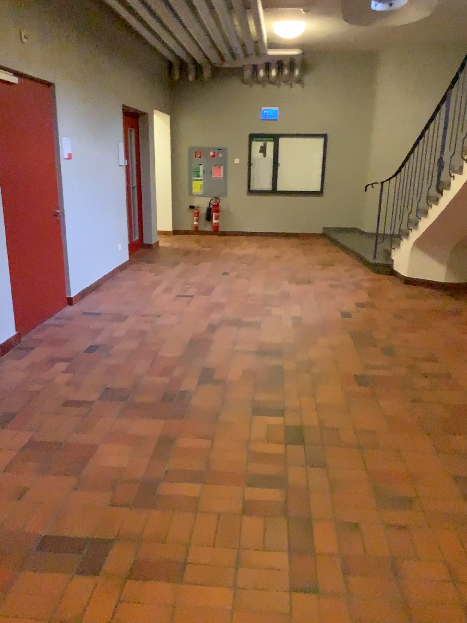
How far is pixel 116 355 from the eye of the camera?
4.08m

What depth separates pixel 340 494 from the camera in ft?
7.93

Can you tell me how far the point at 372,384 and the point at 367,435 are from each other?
720 millimetres

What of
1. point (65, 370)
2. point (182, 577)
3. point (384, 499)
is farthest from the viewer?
point (65, 370)

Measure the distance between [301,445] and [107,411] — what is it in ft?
3.97

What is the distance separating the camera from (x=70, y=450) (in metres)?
2.74

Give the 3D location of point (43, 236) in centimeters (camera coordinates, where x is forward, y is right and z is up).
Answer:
(478, -175, 63)

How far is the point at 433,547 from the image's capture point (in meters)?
2.09

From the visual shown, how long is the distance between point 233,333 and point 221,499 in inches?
91.8

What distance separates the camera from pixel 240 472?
259cm

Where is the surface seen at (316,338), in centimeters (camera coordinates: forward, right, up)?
(451, 73, -29)

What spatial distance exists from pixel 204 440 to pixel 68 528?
35.8 inches

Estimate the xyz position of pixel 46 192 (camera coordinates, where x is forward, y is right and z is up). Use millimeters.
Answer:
(4785, -1726, 1041)

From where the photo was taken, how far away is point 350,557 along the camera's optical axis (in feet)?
6.68

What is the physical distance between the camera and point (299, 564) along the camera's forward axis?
1997mm

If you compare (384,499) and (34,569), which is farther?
(384,499)

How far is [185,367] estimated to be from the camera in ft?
12.7

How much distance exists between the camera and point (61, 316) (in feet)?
16.3

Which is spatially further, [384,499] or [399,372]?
[399,372]

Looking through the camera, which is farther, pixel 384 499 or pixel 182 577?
pixel 384 499

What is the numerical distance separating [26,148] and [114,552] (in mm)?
3520

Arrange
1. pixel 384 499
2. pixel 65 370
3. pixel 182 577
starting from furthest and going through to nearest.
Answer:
1. pixel 65 370
2. pixel 384 499
3. pixel 182 577

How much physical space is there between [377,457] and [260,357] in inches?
59.8
